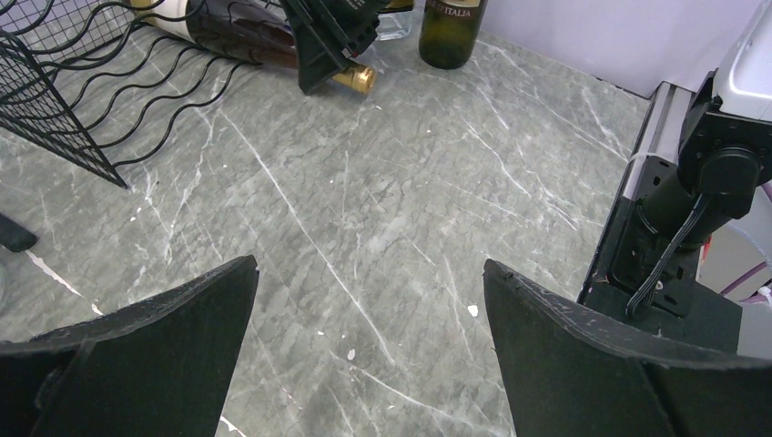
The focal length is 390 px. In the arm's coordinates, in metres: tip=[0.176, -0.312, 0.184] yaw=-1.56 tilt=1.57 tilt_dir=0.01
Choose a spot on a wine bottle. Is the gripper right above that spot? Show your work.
Wine bottle: pixel (452, 54)
Going straight down, the gripper lands at: (350, 393)
Offset right in the picture ≈ 0.104 m
Offset up in the picture ≈ 0.413 m
Picture right, in the arm's axes = (cos(yaw), sin(yaw)) = (cos(-1.56), sin(-1.56)) = (0.011, -1.000)
Picture up, in the arm's axes = (-sin(yaw), cos(yaw)) = (1.000, 0.011)
Move = offset right × picture right + offset up × picture up = 0.104 × (0.011, -1.000) + 0.413 × (1.000, 0.011) = (0.414, -0.099) m
Target = tip + move = (0.176, -0.312) + (0.414, -0.099) = (0.590, -0.411) m
Distance to move = √(0.414² + (-0.099)²) = 0.426 m
Lined up (within 0.02 m)? 0.426 ≥ 0.02, so no
